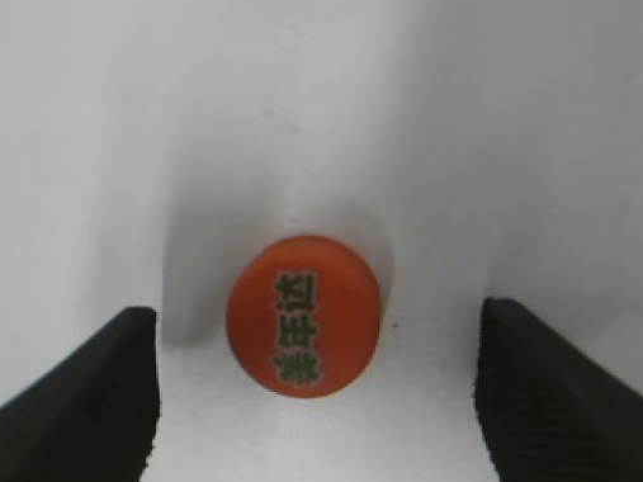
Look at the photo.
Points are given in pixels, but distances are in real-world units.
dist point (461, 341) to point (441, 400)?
0.5 in
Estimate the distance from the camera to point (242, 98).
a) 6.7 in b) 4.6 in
b
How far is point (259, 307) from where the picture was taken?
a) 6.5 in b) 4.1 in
b
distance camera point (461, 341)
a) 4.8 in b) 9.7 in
a
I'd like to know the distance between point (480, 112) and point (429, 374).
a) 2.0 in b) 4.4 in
a
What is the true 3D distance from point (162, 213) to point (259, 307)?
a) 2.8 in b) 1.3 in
b
